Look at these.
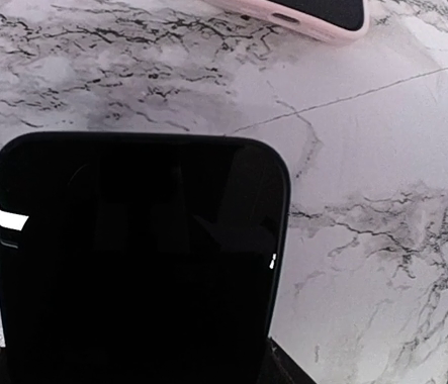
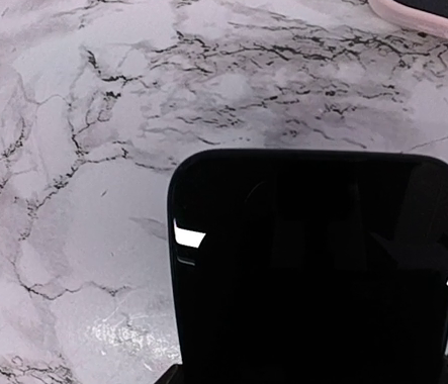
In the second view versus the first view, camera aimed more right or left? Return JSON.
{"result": "left"}
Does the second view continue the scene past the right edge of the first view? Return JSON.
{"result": "no"}
